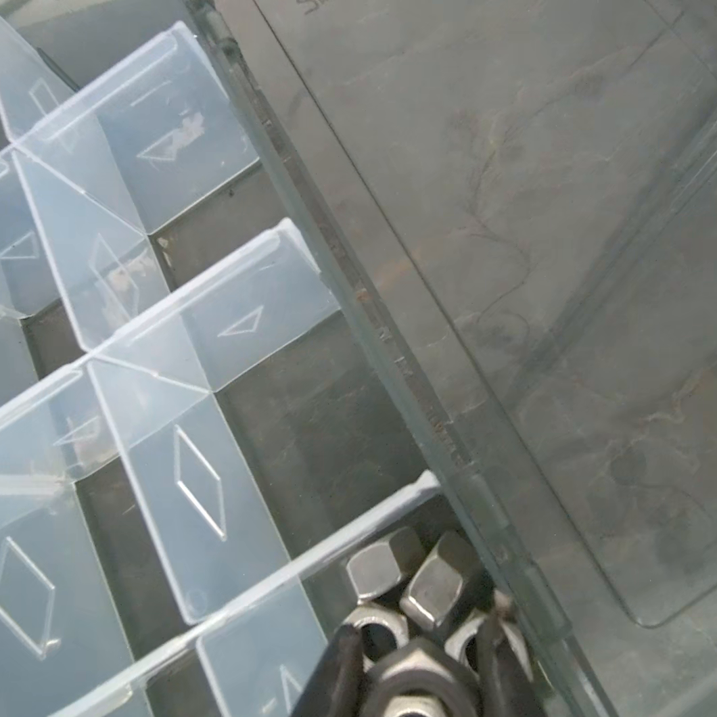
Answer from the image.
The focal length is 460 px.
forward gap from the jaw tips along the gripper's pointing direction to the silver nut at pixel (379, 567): 0.03 metres
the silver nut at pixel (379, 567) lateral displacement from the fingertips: left: 0.01 metres
